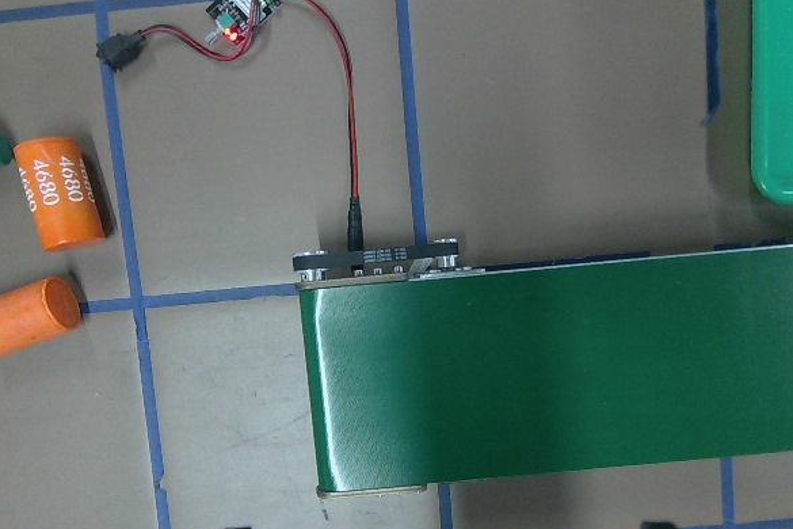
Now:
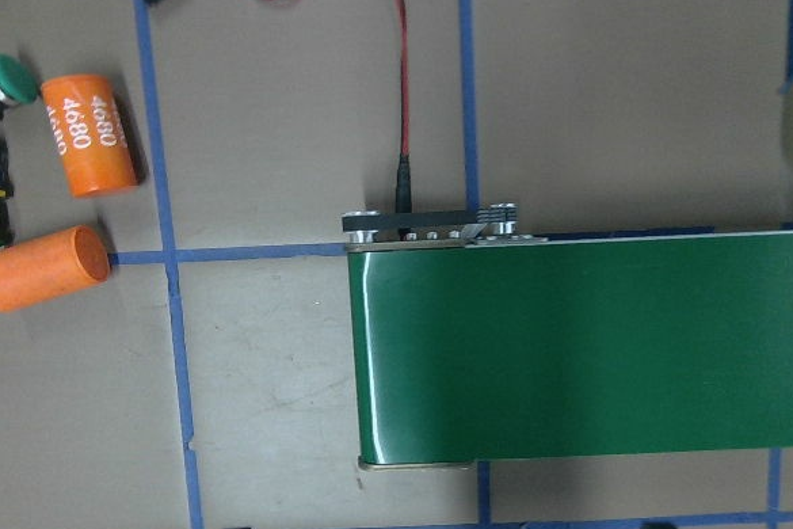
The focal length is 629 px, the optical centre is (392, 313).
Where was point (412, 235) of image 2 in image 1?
[359, 271]
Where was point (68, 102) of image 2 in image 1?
[38, 163]
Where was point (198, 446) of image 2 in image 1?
[168, 485]
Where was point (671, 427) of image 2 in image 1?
[614, 444]
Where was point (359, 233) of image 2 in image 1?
[309, 272]
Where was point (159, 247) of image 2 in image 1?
[127, 295]
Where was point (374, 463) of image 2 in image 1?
[332, 490]
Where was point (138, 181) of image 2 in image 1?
[106, 233]
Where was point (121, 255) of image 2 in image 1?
[91, 304]
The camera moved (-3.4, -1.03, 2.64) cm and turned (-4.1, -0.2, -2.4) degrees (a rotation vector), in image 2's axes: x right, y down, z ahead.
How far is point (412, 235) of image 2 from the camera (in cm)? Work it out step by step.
In image 1: (359, 271)
Lens distortion: small
Without the rotation = (359, 271) rotated by (4.1, 0.2, 2.4) degrees = (364, 224)
Shift in x = 364 - 412 = -48 px
Pixels from centre = 364 - 392 = -28 px
Depth = (focal length × move right - pixels from centre × move ahead) / shift = (629 × (-3.4) - (-28) × 2.64) / (-48) = (-2138.6 - (-73.92)) / (-48) = -2064.68 / (-48) = 43.0 cm
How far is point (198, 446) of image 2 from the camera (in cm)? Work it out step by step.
In image 1: (168, 485)
Lens distortion: small
Without the rotation = (168, 485) rotated by (4.1, 0.2, 2.4) degrees = (168, 428)
Shift in x = 168 - 198 = -30 px
Pixels from centre = 168 - 392 = -224 px
Depth = (focal length × move right - pixels from centre × move ahead) / shift = (629 × (-3.4) - (-224) × 2.64) / (-30) = (-2138.6 - (-591.36)) / (-30) = -1547.24 / (-30) = 51.6 cm
